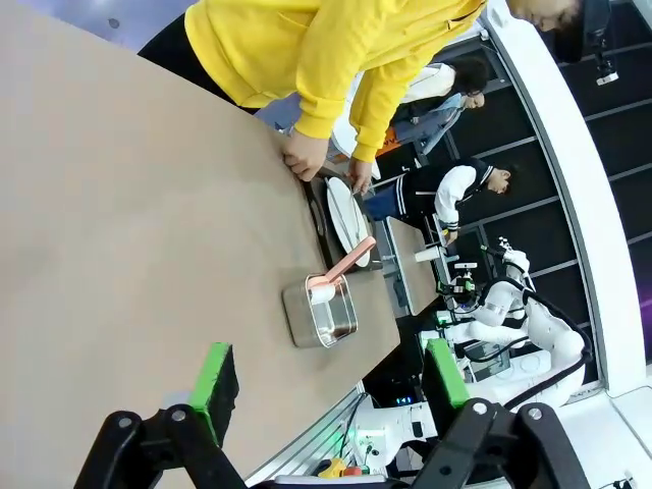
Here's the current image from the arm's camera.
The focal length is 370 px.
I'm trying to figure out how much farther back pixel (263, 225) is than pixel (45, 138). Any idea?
approximately 34 centimetres

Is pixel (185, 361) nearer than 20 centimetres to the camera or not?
no

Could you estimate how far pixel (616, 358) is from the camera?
approximately 339 centimetres

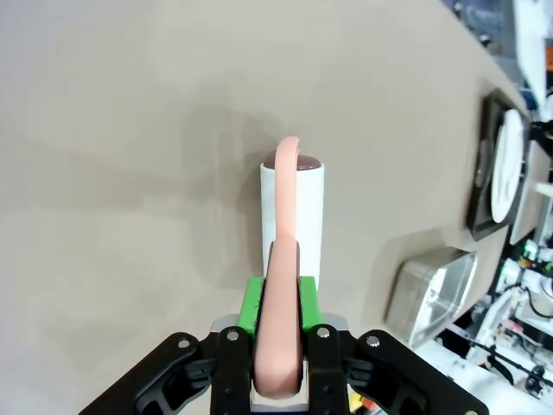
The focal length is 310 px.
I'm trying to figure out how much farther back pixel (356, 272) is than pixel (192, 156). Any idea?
approximately 14 centimetres

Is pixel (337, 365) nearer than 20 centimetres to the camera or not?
yes

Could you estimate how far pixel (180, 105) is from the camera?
approximately 19 centimetres

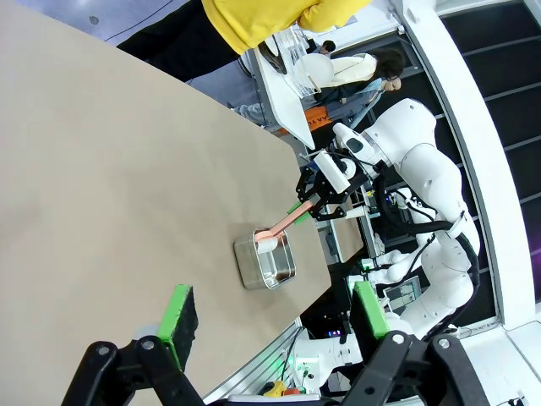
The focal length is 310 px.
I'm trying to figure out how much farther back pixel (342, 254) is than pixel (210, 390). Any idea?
approximately 168 centimetres

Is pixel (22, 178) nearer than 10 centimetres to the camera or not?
no

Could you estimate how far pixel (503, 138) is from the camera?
approximately 333 centimetres

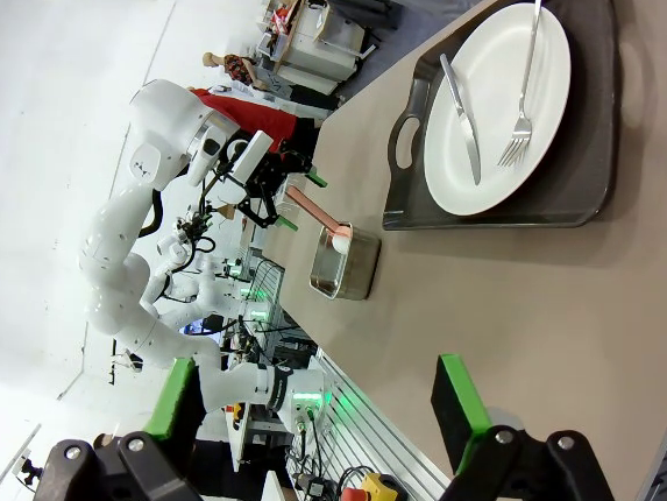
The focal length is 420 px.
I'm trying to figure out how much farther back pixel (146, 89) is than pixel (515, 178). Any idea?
approximately 22 centimetres

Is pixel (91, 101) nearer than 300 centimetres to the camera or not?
no

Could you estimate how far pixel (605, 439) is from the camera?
approximately 23 centimetres

